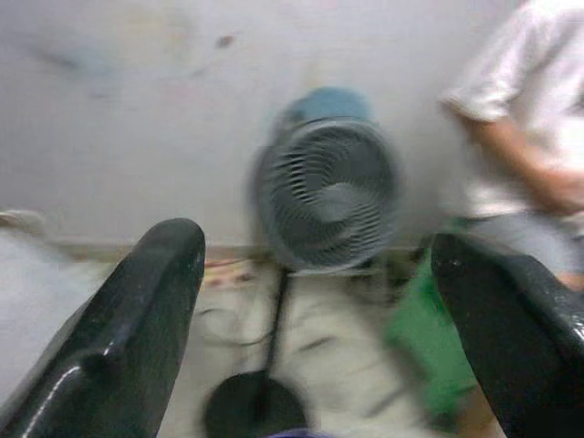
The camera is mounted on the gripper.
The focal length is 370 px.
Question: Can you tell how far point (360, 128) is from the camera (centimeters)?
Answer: 56.4 centimeters.

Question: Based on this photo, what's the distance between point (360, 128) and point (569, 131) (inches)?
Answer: 22.7 inches.

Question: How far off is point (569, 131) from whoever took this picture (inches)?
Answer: 32.3 inches.

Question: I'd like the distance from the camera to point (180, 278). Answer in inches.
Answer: 3.0 inches.

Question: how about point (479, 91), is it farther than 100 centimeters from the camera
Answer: No.

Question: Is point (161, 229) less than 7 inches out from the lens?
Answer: Yes.

